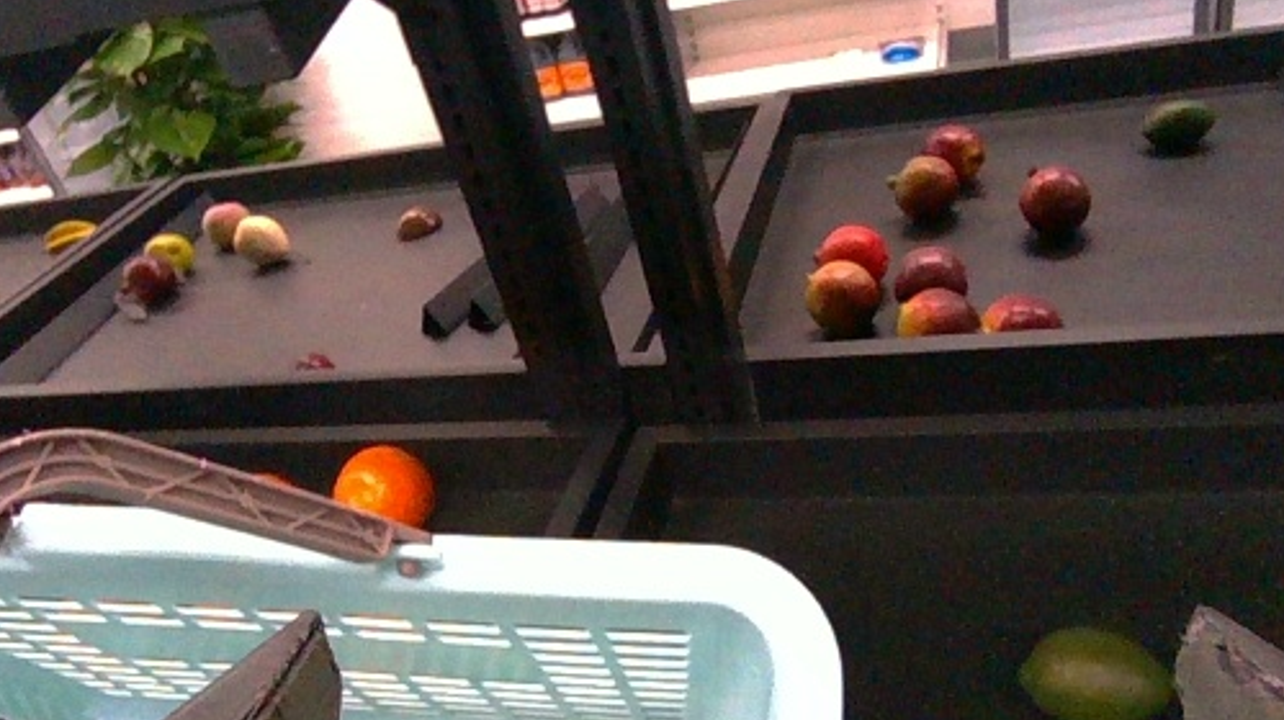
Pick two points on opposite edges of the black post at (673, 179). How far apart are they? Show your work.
Real span ≈ 6.6 cm
Edges: (624, 193), (704, 172)
Span in pixels = √((704 - 624)² + (193 - 172)²) = 83 px
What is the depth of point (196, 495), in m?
0.259
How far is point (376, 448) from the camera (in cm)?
101.2
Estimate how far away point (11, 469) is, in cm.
23.1
